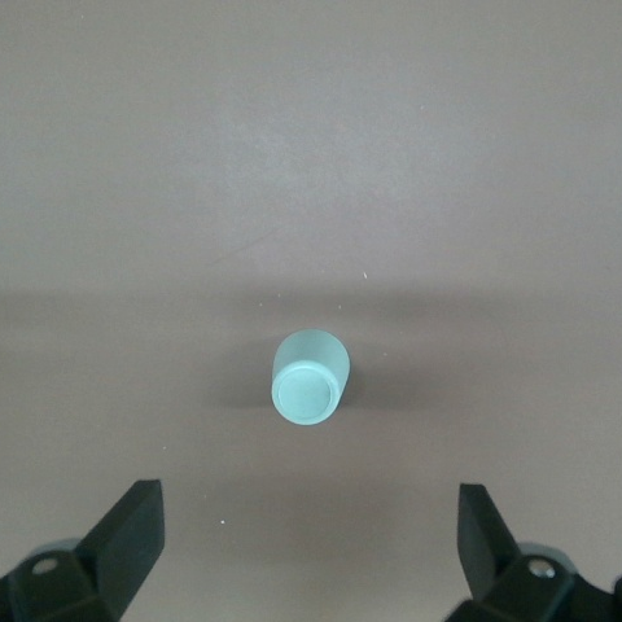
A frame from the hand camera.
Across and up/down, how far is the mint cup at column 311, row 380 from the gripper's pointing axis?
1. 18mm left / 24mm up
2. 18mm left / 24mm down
2.
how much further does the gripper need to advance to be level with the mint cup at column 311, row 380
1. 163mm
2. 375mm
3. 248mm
3.
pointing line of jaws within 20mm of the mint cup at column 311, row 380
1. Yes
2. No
2.
